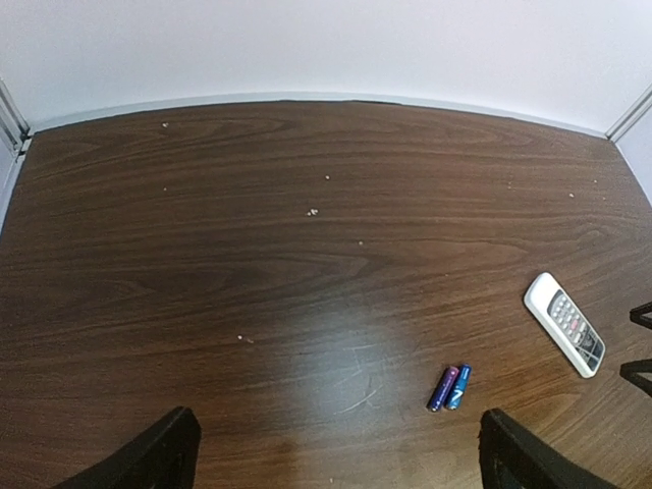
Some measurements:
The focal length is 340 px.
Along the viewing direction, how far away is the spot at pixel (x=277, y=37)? The camera is 351mm from the spot at pixel (x=277, y=37).
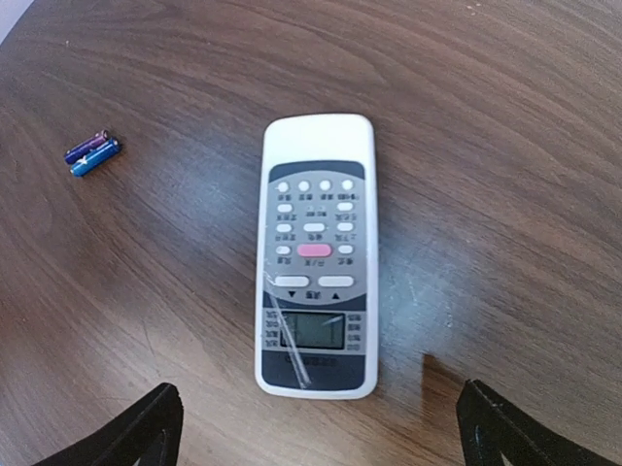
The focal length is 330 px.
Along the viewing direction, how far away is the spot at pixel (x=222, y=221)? The camera is 169mm from the spot at pixel (x=222, y=221).
